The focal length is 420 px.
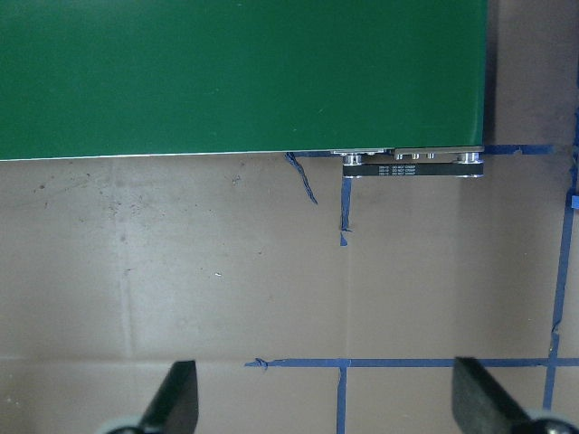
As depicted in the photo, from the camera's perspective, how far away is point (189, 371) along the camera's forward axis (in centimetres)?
13.7

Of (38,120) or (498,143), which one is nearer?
(38,120)

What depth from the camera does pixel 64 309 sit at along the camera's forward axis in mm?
481

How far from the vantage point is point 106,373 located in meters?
0.49

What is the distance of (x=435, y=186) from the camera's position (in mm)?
448

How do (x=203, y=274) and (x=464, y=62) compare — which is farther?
(x=203, y=274)

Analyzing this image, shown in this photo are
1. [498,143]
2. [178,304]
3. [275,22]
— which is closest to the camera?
[275,22]

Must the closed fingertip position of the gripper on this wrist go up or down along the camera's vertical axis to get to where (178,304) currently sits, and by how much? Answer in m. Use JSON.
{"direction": "down", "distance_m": 0.041}

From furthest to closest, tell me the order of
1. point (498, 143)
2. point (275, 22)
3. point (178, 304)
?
point (178, 304), point (498, 143), point (275, 22)

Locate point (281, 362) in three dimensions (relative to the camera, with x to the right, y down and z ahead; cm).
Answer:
(-1.1, 16.7, 48.5)

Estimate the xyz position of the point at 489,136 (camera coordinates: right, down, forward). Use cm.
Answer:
(20.6, -8.4, 43.7)

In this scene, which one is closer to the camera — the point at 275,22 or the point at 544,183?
the point at 275,22

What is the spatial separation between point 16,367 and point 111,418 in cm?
12.7

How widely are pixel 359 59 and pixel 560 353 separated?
39.8cm

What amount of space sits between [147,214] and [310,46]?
9.69 inches

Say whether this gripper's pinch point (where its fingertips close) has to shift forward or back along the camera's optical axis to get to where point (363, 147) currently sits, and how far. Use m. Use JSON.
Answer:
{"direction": "forward", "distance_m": 0.211}

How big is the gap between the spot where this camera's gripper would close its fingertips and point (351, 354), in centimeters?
34.1

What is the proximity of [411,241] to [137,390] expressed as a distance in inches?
14.21

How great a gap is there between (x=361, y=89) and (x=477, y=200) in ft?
0.61

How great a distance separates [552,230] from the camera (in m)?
0.45

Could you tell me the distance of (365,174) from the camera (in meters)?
0.40

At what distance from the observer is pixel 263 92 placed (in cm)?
36.8

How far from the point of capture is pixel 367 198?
17.78 inches

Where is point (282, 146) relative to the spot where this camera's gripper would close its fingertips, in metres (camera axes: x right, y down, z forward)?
(-0.019, -0.121, 0.213)

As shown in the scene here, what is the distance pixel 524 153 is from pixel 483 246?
0.11m

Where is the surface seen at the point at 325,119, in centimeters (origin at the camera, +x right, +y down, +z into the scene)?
(3.0, -8.6, 37.0)

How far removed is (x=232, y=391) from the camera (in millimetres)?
492
